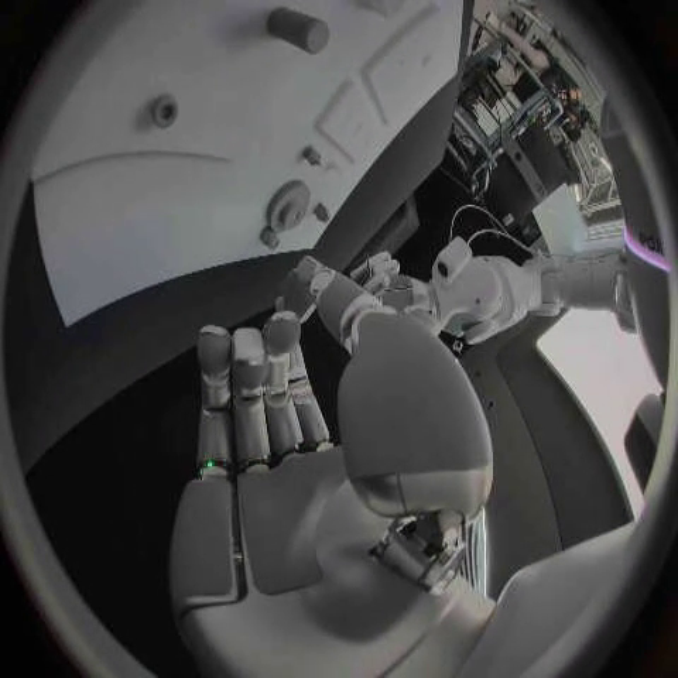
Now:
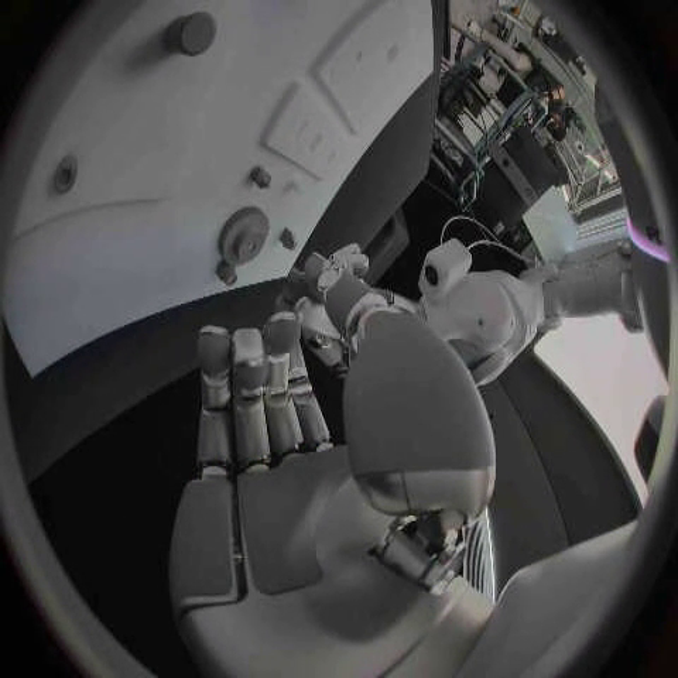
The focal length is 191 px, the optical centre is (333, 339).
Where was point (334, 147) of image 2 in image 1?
[369, 135]
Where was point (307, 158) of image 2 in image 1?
[348, 143]
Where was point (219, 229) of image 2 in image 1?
[270, 198]
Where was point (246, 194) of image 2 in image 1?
[297, 169]
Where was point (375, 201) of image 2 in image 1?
[394, 184]
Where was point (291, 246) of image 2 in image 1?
[325, 219]
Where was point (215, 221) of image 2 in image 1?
[268, 189]
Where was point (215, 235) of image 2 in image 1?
[265, 202]
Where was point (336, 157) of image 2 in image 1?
[370, 144]
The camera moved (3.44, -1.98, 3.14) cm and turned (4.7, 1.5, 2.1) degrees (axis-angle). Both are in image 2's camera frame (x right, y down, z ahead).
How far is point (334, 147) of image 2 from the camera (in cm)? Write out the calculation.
In image 1: (369, 135)
Lens distortion: too large to triangulate
Estimated depth ≈ 18.3 cm
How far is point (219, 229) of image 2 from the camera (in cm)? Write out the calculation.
In image 1: (270, 198)
Lens distortion: too large to triangulate
Estimated depth ≈ 15.8 cm
